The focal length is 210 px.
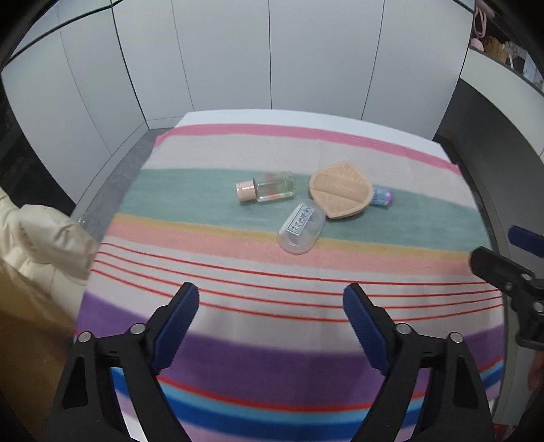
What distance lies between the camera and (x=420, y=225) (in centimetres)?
20.6

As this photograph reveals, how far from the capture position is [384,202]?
20.9cm

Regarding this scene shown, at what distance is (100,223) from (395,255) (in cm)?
113.2

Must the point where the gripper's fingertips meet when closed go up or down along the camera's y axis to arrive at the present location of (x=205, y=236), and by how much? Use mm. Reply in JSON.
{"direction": "up", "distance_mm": 28}

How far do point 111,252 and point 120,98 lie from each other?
1255 millimetres

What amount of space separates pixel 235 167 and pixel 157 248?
13.7 centimetres

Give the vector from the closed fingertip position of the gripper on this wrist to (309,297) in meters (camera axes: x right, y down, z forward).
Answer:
(0.034, 0.023, 0.041)

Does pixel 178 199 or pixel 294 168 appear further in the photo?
pixel 294 168

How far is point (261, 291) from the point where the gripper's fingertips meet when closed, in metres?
0.049

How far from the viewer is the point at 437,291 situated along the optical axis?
0.538ft

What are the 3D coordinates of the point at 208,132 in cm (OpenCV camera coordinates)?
(-10.0, -15.8, 30.2)

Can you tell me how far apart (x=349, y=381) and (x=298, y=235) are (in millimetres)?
139

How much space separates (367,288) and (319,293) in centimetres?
4.7

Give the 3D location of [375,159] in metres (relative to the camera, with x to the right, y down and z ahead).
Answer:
(0.154, -0.103, 0.266)

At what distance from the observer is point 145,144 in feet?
3.530

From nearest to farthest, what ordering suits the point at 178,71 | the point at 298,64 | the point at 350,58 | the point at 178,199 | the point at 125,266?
1. the point at 125,266
2. the point at 178,199
3. the point at 350,58
4. the point at 298,64
5. the point at 178,71

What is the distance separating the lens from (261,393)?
0.422 ft

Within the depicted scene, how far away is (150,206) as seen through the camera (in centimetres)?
22.5

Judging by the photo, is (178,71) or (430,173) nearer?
(430,173)

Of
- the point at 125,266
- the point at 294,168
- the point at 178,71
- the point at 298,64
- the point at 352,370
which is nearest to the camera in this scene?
the point at 352,370

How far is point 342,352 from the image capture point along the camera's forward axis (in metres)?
0.145

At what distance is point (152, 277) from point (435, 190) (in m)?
0.384

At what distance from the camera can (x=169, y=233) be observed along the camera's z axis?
20.6 cm

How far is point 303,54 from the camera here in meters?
0.668

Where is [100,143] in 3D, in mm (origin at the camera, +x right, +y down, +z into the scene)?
(-959, -488, 807)

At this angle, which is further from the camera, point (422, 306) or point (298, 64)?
point (298, 64)

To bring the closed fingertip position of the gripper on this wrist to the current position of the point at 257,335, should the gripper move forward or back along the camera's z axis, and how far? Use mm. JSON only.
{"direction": "forward", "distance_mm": 24}
